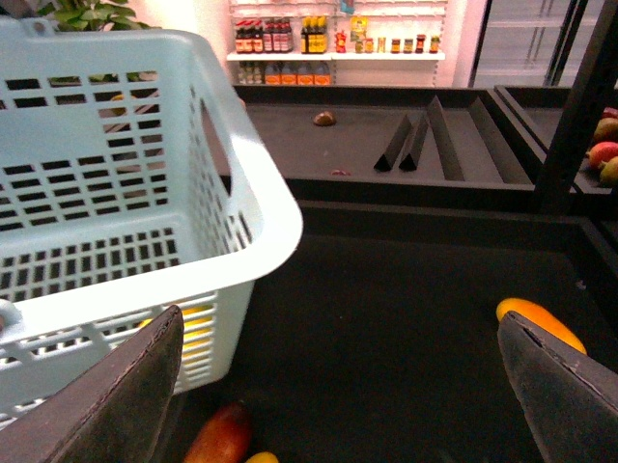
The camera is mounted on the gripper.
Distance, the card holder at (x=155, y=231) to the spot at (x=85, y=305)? not in this picture
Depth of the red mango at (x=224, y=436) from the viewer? 42.8cm
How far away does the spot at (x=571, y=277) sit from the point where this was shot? 69.3cm
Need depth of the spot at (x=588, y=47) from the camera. 61.4cm
